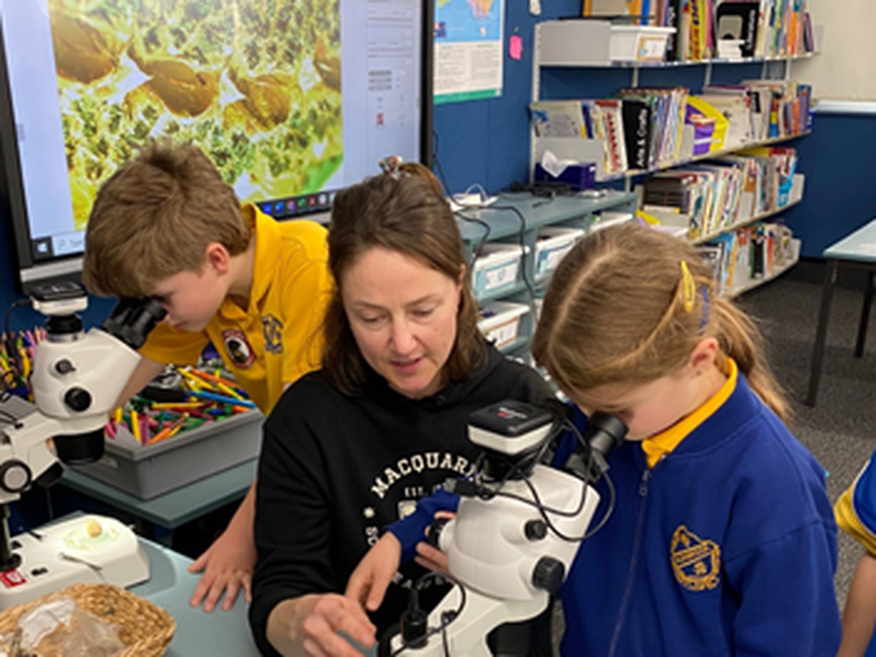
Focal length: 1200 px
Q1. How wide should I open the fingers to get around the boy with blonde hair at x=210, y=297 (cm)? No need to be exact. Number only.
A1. 30

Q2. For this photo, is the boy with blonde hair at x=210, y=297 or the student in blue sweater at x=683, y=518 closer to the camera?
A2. student in blue sweater

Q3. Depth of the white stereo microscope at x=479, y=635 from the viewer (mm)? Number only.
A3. 1030

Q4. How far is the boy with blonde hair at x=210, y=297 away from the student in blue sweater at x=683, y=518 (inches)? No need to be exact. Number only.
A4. 27

